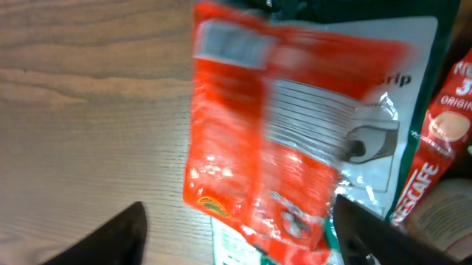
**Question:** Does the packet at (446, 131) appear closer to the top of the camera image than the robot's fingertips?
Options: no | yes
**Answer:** yes

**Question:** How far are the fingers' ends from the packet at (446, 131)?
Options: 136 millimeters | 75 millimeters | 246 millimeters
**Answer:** 136 millimeters

